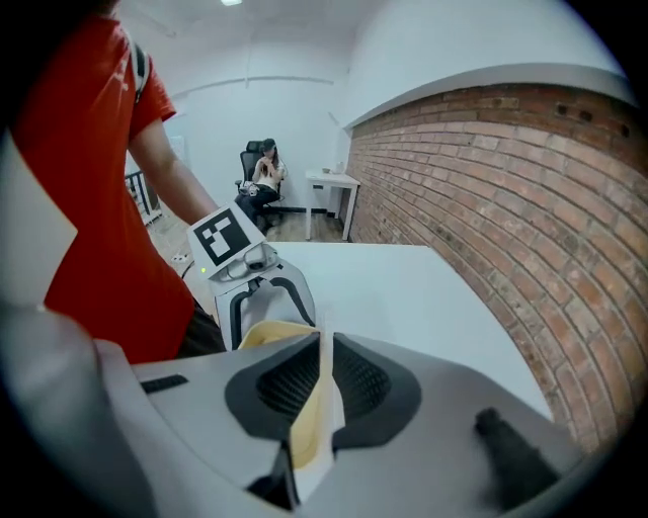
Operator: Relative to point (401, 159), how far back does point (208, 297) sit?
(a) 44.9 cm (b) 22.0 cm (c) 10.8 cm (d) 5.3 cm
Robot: (b) 22.0 cm
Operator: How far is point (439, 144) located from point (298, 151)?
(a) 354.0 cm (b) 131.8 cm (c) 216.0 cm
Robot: (c) 216.0 cm
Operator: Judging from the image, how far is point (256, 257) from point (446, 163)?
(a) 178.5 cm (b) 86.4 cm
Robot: (b) 86.4 cm
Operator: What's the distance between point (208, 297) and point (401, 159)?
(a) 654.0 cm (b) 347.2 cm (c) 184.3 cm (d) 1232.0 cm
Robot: (c) 184.3 cm
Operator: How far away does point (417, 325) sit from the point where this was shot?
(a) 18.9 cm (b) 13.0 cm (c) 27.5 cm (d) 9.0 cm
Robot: (c) 27.5 cm
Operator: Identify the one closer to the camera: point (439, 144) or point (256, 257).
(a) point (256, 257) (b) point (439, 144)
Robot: (a) point (256, 257)
